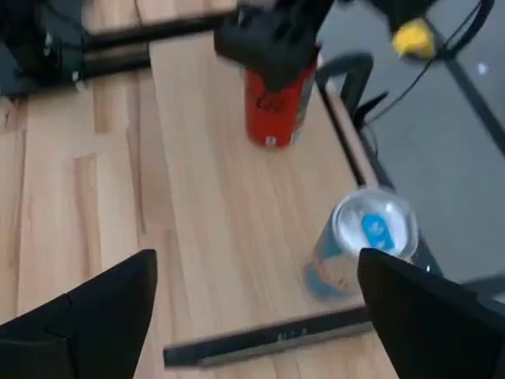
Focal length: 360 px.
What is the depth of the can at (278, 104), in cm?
34.3
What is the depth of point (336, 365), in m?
0.35
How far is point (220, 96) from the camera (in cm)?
43.9
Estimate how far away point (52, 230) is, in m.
0.42
